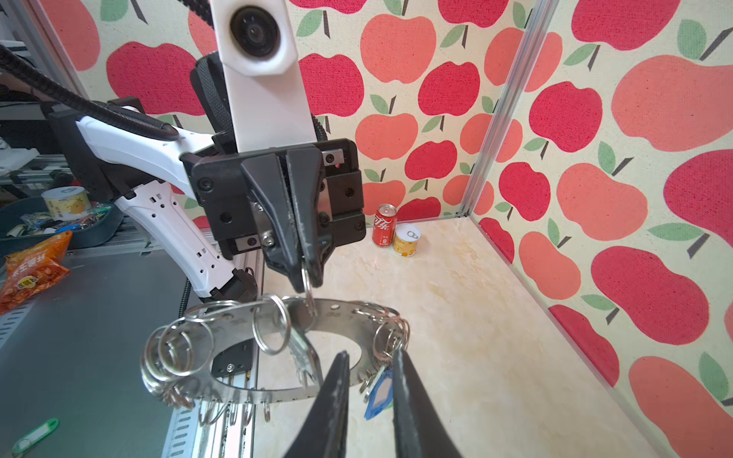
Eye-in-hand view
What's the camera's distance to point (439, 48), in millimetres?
636 mm
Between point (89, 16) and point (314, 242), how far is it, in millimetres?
687 mm
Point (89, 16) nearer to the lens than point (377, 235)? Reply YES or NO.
YES
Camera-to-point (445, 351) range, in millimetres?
571 mm
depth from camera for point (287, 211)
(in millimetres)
115 mm
